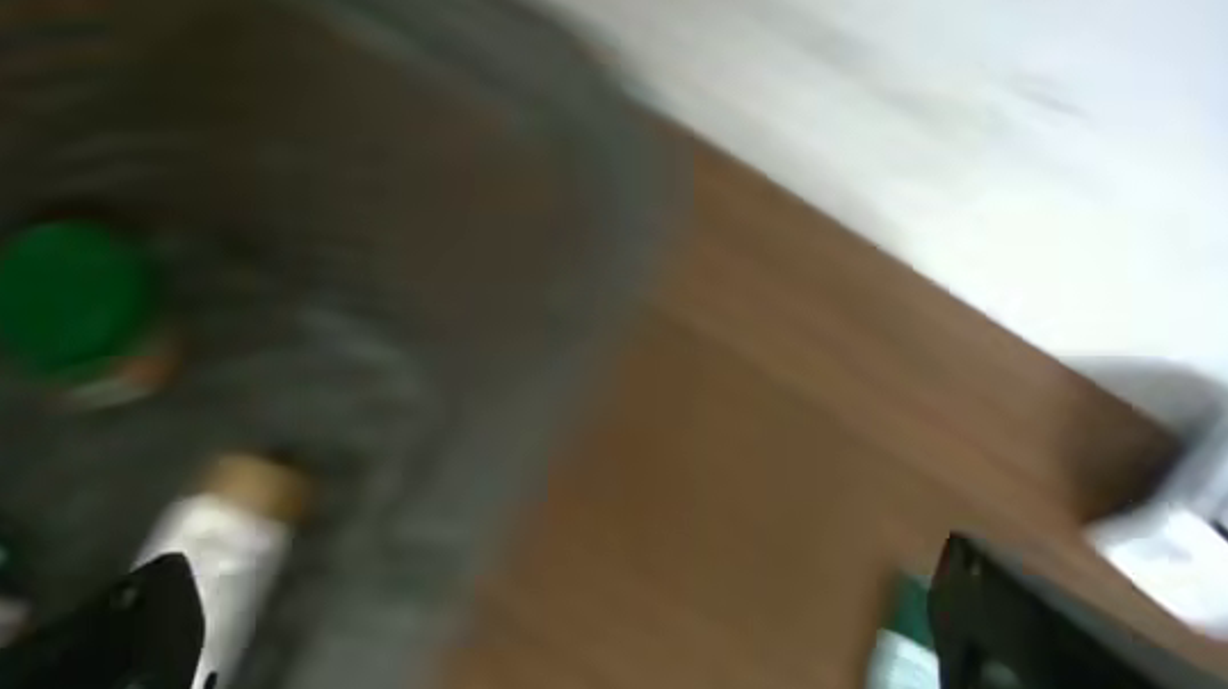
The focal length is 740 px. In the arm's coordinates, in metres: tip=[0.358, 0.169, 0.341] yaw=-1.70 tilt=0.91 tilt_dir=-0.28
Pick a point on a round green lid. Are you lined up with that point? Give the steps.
Round green lid: at (69, 281)
Where the gripper would land if lowered vertically: (425, 654)
Offset right in the picture ≈ -0.177 m
Offset up in the picture ≈ 0.150 m
Picture right, in the arm's axes = (cos(yaw), sin(yaw)) = (cos(-1.70), sin(-1.70)) = (-0.129, -0.992)
Picture up, in the arm's axes = (-sin(yaw), cos(yaw)) = (0.992, -0.129)
Move = offset right × picture right + offset up × picture up = -0.177 × (-0.129, -0.992) + 0.150 × (0.992, -0.129) = (0.172, 0.156) m
Goal = tip + move = (0.358, 0.169) + (0.172, 0.156) = (0.530, 0.325) m
Distance to move = √(0.172² + 0.156²) = 0.232 m
Lined up (within 0.02 m)? 0.232 ≥ 0.02, so no
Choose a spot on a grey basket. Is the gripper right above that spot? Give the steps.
Grey basket: at (368, 147)
Where the gripper would land if lowered vertically: (425, 654)
Offset right in the picture ≈ -0.044 m
Offset up in the picture ≈ 0.185 m
Picture right, in the arm's axes = (cos(yaw), sin(yaw)) = (cos(-1.70), sin(-1.70)) = (-0.129, -0.992)
Picture up, in the arm's axes = (-sin(yaw), cos(yaw)) = (0.992, -0.129)
Move = offset right × picture right + offset up × picture up = -0.044 × (-0.129, -0.992) + 0.185 × (0.992, -0.129) = (0.189, 0.020) m
Goal = tip + move = (0.358, 0.169) + (0.189, 0.020) = (0.547, 0.189) m
Distance to move = √(0.189² + 0.020²) = 0.190 m
Lined up (within 0.02 m)? 0.190 ≥ 0.02, so no
